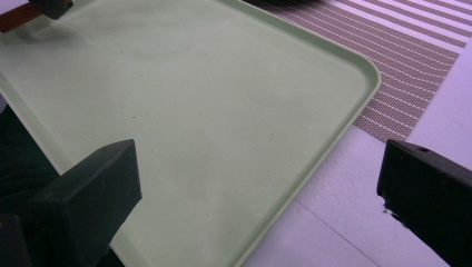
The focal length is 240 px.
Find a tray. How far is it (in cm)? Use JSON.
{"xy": [194, 76], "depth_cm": 25.2}
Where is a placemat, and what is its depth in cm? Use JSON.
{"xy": [412, 35], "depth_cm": 27.2}
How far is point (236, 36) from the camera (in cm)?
28.2
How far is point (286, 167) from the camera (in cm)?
19.2
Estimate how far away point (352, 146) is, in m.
0.20
